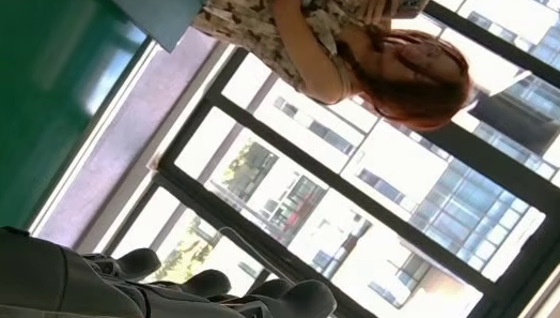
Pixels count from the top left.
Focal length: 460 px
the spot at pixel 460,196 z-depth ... 2.64 m
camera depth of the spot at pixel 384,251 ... 2.67 m
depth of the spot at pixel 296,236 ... 2.74 m
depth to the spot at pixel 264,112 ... 2.84 m
